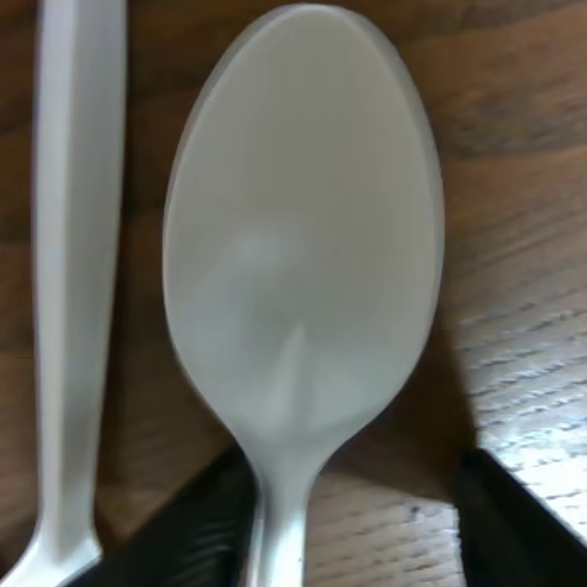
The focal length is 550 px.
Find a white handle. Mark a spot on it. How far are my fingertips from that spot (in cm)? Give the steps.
Where the fingertips would meet: at (340, 478), depth: about 9.5 cm
White handle: at (82, 43), depth: about 7.6 cm
Forward = object depth - fingertip depth = 7.6 - 9.5 = -1.9 cm
Right of the fingertips: about -3.6 cm
Down from the fingertips: about -6.7 cm
Distance = sqrt(forward^2 + right^2 + down^2) = sqrt((-1.9)^2 + (-3.6)^2 + (-6.7)^2) = 7.8 cm
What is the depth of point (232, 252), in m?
0.082
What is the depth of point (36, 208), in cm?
8.2
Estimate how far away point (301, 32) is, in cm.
7.3
